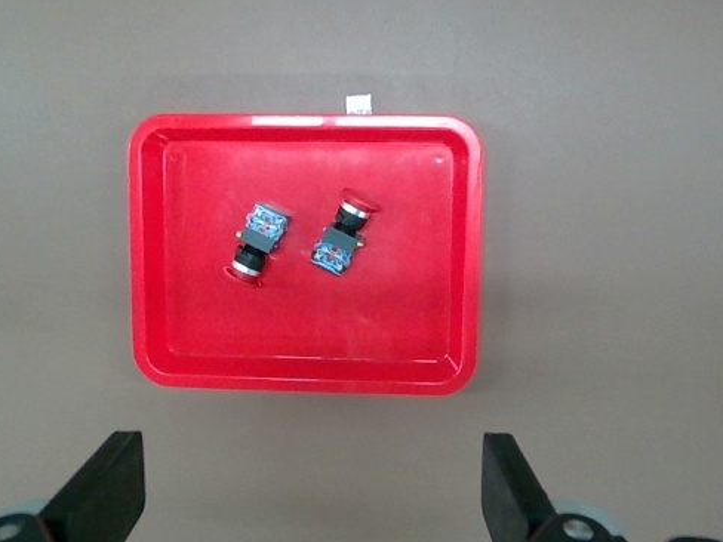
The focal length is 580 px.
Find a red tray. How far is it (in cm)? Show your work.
Pixel: (387, 326)
Opposite edges: (133, 252), (479, 255)
Size in pixels = √((479 − 133)² + (255 − 252)²) = 346 px
True size ≈ 33.1 cm
Distance = focal length × true size ÷ size in pixels = 580 × 33.1 ÷ 346 = 55.5 cm
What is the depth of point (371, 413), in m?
0.586
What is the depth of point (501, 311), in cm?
56.7
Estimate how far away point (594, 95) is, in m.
0.541
